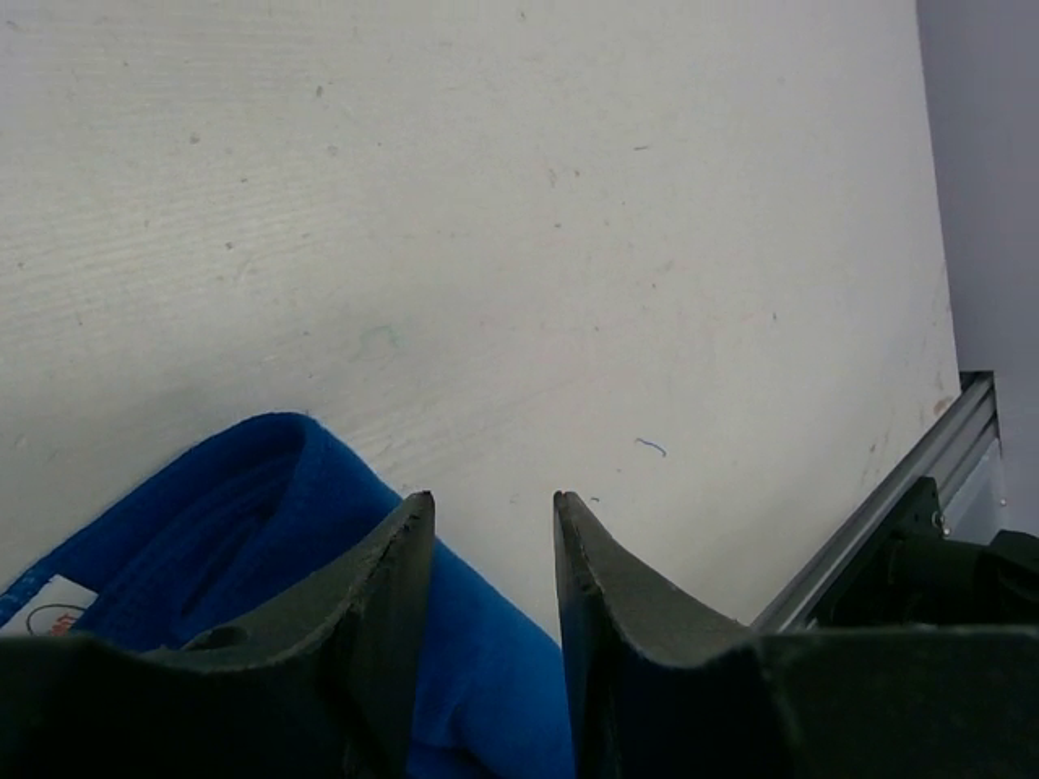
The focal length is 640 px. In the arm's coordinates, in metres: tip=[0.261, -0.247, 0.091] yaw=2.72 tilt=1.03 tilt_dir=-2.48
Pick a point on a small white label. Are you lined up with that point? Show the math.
Small white label: at (59, 604)
Where the gripper would land if lowered vertically: (361, 471)
Error right in the picture ~ -0.080 m
Error up in the picture ~ -0.030 m
Picture right, in the arm's axes = (cos(yaw), sin(yaw)) = (cos(2.72), sin(2.72)) = (-0.912, 0.409)
Picture up, in the arm's axes = (-sin(yaw), cos(yaw)) = (-0.409, -0.912)
Move = error right * picture right + error up * picture up = -0.080 * (-0.912, 0.409) + (-0.030) * (-0.409, -0.912) = (0.085, -0.005) m
Target = tip + move = (0.261, -0.247) + (0.085, -0.005) = (0.346, -0.252) m
Length of the move = sqrt(0.085**2 + (-0.005)**2) = 0.085 m
Lined up (within 0.02 m)? 0.085 >= 0.02, so no
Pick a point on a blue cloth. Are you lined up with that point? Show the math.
Blue cloth: at (232, 528)
Where the gripper would land if lowered vertically: (361, 471)
Error right in the picture ~ -0.040 m
Error up in the picture ~ -0.014 m
Picture right, in the arm's axes = (cos(yaw), sin(yaw)) = (cos(2.72), sin(2.72)) = (-0.912, 0.409)
Picture up, in the arm's axes = (-sin(yaw), cos(yaw)) = (-0.409, -0.912)
Move = error right * picture right + error up * picture up = -0.040 * (-0.912, 0.409) + (-0.014) * (-0.409, -0.912) = (0.042, -0.004) m
Target = tip + move = (0.261, -0.247) + (0.042, -0.004) = (0.303, -0.251) m
Length of the move = sqrt(0.042**2 + (-0.004)**2) = 0.042 m
Lined up (within 0.02 m)? 0.042 >= 0.02, so no
